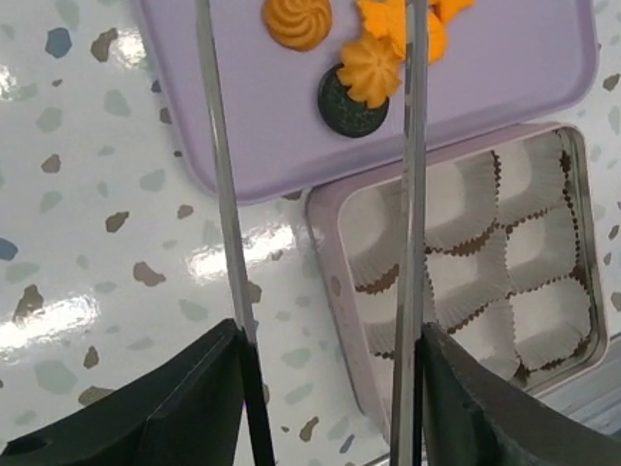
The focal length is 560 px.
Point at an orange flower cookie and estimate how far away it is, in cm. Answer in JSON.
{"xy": [369, 73], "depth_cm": 33.0}
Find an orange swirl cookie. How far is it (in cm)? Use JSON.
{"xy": [296, 9], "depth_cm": 31.8}
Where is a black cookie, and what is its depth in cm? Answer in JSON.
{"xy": [349, 117], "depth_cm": 34.1}
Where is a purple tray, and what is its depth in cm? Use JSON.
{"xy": [520, 56], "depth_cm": 39.6}
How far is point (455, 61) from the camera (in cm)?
37.7
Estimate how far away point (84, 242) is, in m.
0.312
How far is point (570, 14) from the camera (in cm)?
40.7
